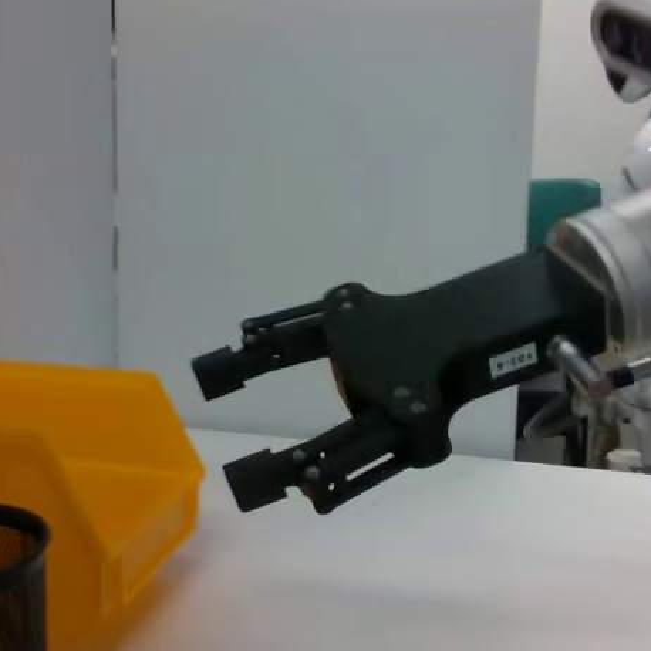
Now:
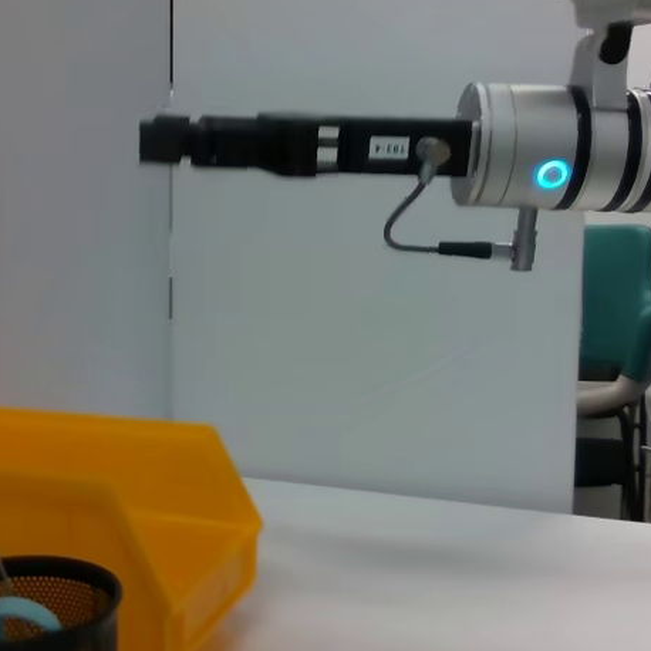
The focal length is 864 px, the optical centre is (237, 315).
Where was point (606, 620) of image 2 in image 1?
[542, 561]
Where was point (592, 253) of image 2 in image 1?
[536, 208]
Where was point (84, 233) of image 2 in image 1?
[22, 178]
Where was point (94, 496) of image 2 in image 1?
[26, 442]
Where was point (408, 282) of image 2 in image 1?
[355, 231]
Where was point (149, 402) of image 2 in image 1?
[94, 354]
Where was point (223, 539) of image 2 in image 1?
[164, 486]
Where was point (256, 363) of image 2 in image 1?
[203, 313]
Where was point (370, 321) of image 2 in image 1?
[317, 271]
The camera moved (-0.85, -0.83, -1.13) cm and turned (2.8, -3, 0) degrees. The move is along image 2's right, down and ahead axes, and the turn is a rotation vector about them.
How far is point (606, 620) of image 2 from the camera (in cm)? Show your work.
In image 1: (542, 561)
Lens distortion: small
Corrected for the turn = (542, 561) rotated by (-2.8, 3, 0) degrees = (599, 613)
Shift in x = 599 − 606 = -7 px, too small to triangulate
Depth by eye ≈ 54.9 cm
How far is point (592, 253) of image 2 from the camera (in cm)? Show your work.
In image 1: (536, 208)
Lens distortion: small
Corrected for the turn = (536, 208) rotated by (-2.8, 3, 0) degrees = (586, 249)
Shift in x = 586 − 592 = -6 px, too small to triangulate
Depth by eye ≈ 174.2 cm
